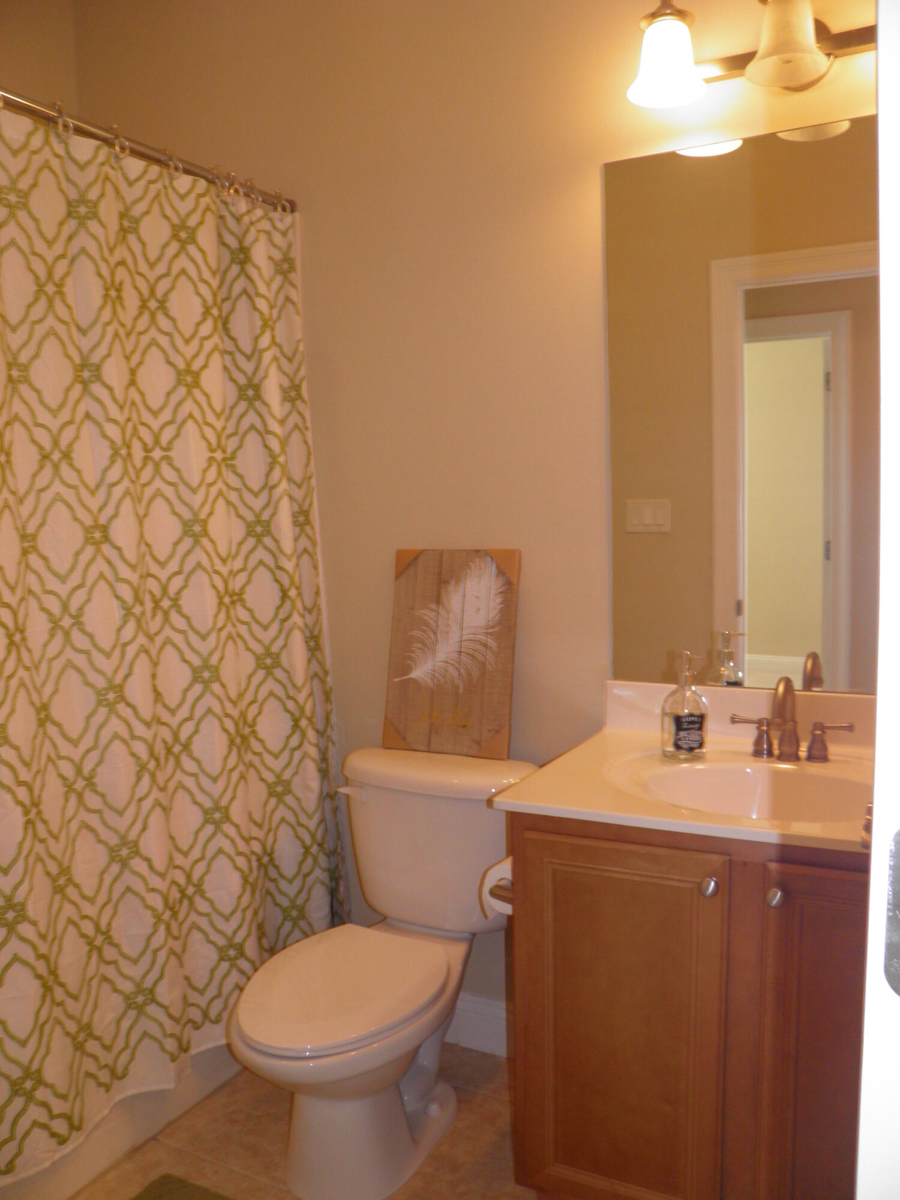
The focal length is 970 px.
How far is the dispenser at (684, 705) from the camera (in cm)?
182.4
